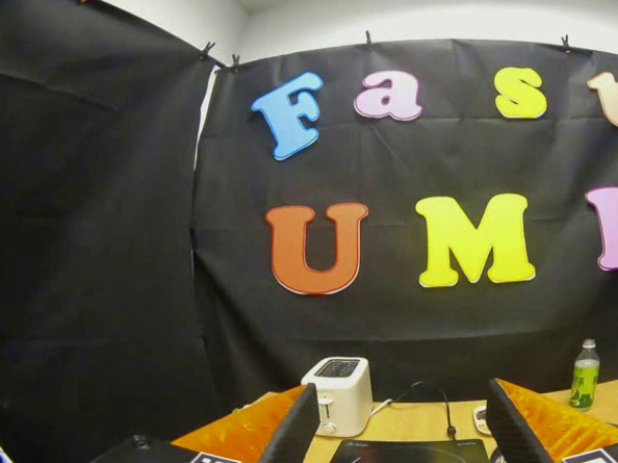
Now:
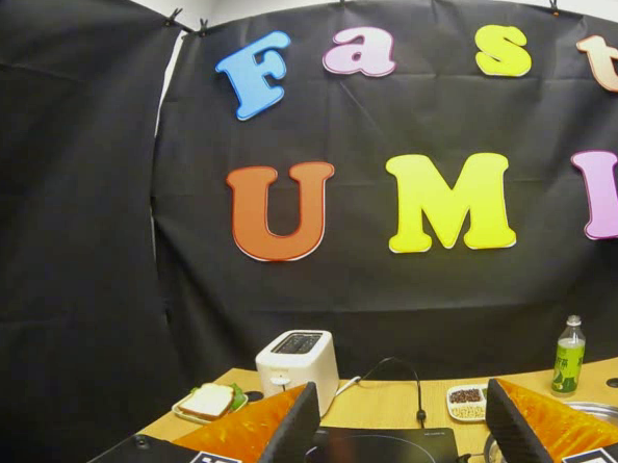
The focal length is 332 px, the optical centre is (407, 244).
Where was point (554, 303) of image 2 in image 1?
[571, 330]
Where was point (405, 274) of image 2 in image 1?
[433, 306]
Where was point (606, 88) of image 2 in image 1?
[615, 125]
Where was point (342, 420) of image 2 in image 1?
[379, 435]
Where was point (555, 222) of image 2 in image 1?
[570, 255]
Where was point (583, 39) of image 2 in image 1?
[593, 76]
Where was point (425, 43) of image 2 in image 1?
[448, 86]
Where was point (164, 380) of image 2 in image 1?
[200, 401]
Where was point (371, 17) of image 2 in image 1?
[397, 60]
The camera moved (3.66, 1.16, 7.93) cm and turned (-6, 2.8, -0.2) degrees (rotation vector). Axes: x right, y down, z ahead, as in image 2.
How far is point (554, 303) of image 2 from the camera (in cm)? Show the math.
Same point in image 1: (571, 330)
Lens distortion: too large to triangulate
Depth ~ 86.2 cm
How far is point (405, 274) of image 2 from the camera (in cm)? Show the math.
Same point in image 1: (433, 306)
Lens distortion: too large to triangulate
Depth ~ 87.7 cm
